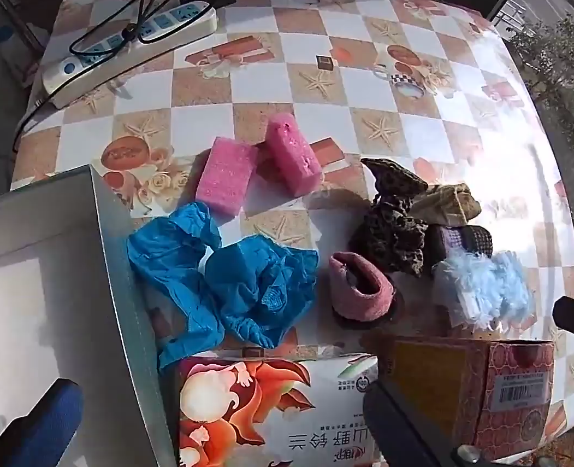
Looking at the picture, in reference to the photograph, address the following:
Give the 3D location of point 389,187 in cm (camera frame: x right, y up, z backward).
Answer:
(9.5, 4.4, -29.9)

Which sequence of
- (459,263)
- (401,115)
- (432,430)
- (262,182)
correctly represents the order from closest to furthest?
(432,430)
(459,263)
(262,182)
(401,115)

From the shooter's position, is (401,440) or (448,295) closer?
(401,440)

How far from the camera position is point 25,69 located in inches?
28.98

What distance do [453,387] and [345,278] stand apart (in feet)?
0.380

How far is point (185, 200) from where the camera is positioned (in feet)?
1.019

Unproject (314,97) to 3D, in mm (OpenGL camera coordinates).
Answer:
(36, 157, -364)

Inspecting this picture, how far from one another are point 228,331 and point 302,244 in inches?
4.24

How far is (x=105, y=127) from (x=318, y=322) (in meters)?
0.303

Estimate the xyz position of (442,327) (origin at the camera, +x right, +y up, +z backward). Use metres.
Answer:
(0.168, -0.090, -0.319)

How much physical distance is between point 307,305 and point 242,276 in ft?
0.190

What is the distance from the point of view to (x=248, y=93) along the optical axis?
0.353m

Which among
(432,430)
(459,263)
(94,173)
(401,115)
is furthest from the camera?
(401,115)

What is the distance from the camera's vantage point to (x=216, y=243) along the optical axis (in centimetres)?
27.1

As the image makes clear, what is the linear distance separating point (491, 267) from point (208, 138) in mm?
305

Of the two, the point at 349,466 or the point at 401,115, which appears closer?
the point at 349,466

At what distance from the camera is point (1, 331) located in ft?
0.788

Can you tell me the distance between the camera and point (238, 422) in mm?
206

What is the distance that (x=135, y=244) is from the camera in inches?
10.11

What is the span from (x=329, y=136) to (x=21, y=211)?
0.308 m

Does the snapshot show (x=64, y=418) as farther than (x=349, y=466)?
No

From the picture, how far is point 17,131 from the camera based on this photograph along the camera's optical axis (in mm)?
305

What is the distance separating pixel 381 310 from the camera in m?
0.260
